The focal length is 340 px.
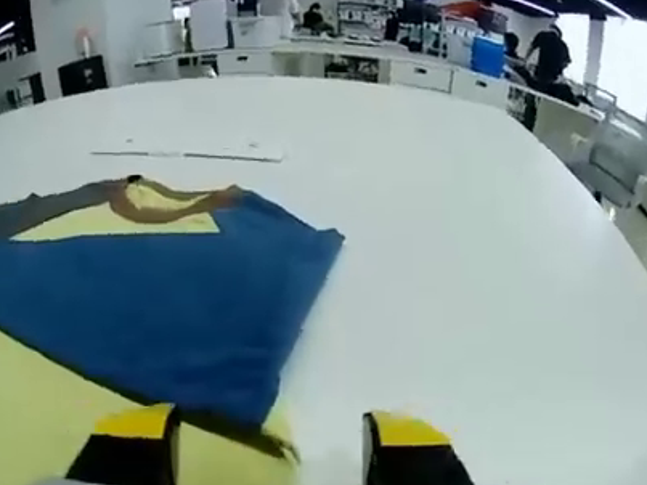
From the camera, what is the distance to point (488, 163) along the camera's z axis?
0.422 meters

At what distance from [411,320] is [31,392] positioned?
8.78 inches

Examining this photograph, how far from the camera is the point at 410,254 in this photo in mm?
244

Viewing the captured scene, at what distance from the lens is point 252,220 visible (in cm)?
26.1

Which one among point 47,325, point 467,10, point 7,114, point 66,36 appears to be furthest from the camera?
point 467,10

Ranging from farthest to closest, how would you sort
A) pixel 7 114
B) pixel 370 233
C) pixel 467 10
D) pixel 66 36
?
1. pixel 467 10
2. pixel 66 36
3. pixel 7 114
4. pixel 370 233

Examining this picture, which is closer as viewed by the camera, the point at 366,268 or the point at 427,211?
the point at 366,268

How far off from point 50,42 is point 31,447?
328.3 centimetres

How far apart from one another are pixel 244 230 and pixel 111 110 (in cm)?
65.7

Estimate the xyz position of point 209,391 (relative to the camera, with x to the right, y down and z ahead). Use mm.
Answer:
(-50, 68, 138)

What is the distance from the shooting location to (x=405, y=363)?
16.8cm

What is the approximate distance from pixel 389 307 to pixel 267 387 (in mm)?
92

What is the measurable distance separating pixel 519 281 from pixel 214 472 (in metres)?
0.234

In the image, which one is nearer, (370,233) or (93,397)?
(93,397)

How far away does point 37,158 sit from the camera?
40.6 cm

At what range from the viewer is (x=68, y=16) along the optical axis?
1.688 metres

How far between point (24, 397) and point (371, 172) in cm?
35.6

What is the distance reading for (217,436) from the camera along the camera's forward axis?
126mm

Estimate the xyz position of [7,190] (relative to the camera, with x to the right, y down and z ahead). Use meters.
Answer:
(-0.430, -0.080, 0.312)

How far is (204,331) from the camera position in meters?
0.168

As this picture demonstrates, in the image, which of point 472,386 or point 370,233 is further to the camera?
point 370,233

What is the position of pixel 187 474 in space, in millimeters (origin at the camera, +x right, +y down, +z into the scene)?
(-53, 98, 109)

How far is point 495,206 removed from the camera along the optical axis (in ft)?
1.050
